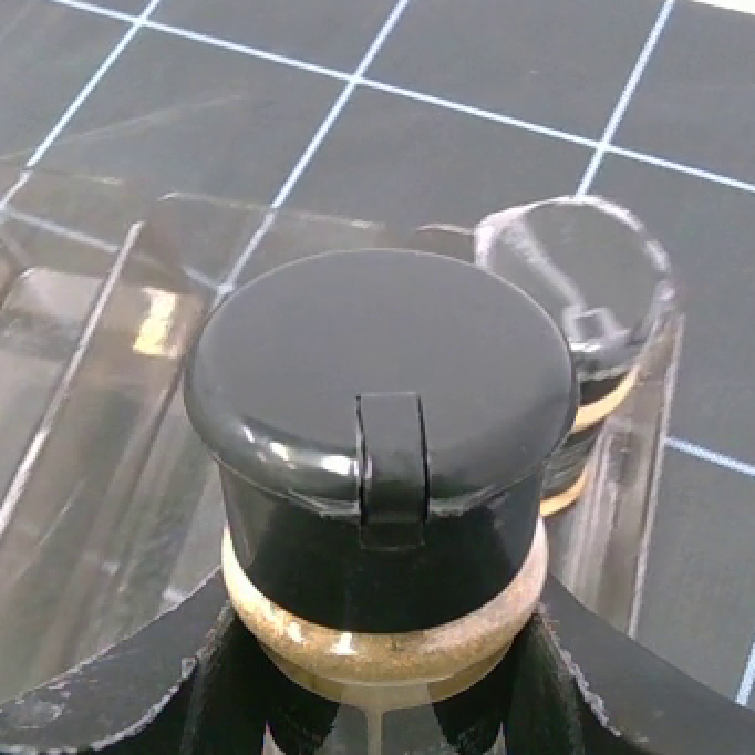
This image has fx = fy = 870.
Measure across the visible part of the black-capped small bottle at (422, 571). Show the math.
Physical size ≈ 3.8 cm
Opposite edges: (236, 610), (546, 546)
Size in pixels = √((546 − 236)² + (610 − 546)²) = 317 px
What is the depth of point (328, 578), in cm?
8.9
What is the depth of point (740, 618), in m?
0.25
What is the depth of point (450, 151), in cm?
33.1
